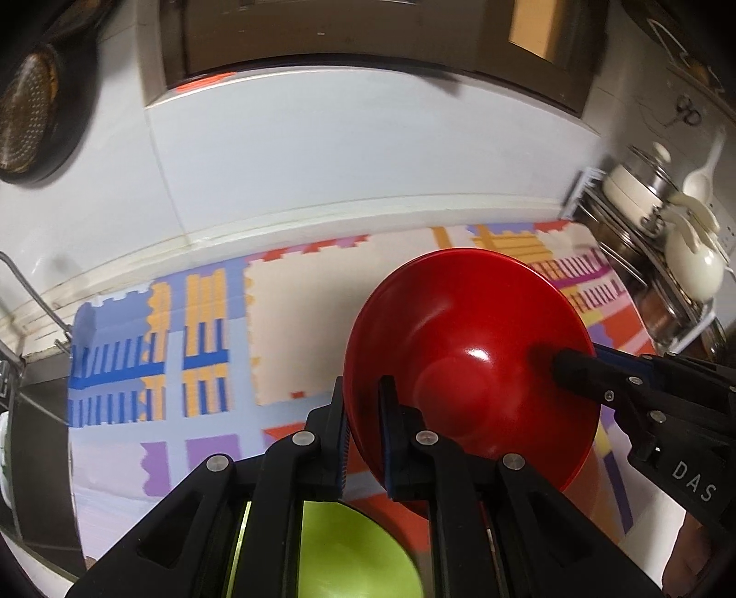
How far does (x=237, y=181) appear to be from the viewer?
0.931ft

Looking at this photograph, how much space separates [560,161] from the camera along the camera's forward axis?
38.4cm

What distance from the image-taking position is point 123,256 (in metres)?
0.285

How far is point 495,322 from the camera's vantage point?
0.141 metres

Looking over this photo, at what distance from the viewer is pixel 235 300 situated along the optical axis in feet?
1.056

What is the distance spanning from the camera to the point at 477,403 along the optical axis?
138mm

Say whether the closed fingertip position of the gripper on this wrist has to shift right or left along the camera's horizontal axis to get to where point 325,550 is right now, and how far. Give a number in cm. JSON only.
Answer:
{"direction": "left", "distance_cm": 3.2}

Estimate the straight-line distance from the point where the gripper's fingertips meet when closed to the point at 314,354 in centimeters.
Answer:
16.9

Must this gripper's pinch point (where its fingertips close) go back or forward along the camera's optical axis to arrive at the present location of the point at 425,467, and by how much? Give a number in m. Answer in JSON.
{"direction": "back", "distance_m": 0.065}

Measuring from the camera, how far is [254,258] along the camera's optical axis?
35.2 cm

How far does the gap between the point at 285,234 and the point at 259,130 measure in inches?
5.70

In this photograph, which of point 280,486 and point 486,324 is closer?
point 280,486

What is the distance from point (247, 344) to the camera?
0.956 ft

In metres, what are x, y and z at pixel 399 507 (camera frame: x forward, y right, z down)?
(0.207, 0.030, 0.172)

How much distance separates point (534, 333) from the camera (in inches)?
5.03

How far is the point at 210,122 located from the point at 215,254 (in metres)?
0.175

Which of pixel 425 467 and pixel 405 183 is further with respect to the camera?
pixel 405 183

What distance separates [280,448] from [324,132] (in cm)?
31.5

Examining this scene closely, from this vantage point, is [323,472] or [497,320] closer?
[323,472]

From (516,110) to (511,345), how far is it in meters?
0.376

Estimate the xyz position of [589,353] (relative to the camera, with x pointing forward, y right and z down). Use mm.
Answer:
(102, 106, 19)

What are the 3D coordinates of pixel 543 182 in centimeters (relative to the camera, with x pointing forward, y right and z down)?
(42.4, 34.6, -25.1)

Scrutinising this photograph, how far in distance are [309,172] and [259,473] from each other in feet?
1.070

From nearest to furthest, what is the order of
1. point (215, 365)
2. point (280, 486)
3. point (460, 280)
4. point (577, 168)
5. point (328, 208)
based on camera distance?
point (280, 486) → point (460, 280) → point (215, 365) → point (328, 208) → point (577, 168)

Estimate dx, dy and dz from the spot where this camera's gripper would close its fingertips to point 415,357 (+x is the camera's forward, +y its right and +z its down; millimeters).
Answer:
(14, 27, -12)

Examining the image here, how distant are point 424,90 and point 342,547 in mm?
468

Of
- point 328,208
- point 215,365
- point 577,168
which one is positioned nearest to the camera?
point 215,365
